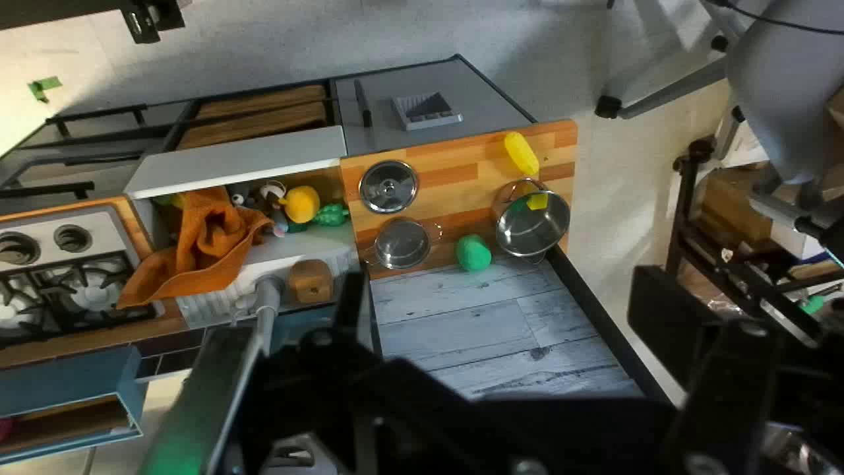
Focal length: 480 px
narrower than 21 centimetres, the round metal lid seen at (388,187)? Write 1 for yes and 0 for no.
1
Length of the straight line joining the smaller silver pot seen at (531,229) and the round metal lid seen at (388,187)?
Approximately 25.5 centimetres
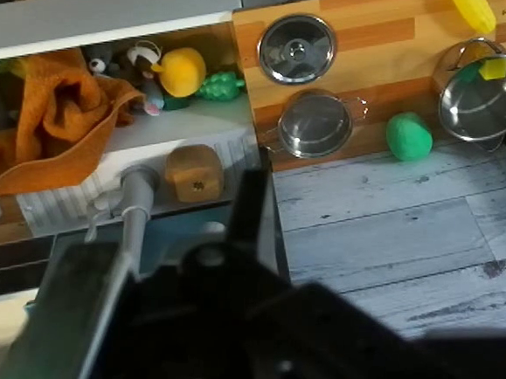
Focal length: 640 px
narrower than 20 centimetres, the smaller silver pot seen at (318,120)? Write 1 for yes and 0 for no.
1
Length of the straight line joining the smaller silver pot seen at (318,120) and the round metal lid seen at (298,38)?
Approximately 11.4 centimetres
